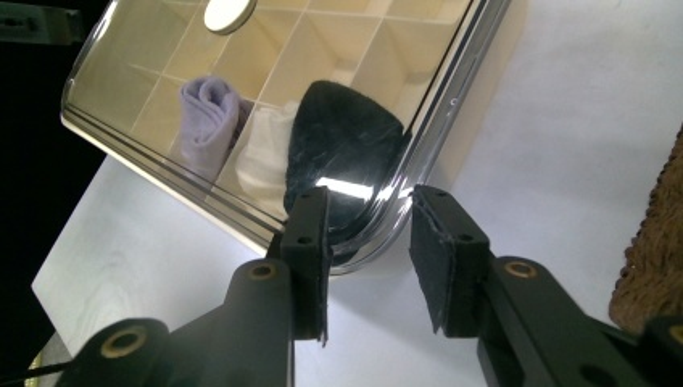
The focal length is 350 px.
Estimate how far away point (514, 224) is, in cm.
16.9
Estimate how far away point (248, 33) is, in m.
0.249
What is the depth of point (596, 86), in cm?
17.0
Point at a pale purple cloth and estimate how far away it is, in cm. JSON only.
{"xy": [216, 110], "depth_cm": 19.9}
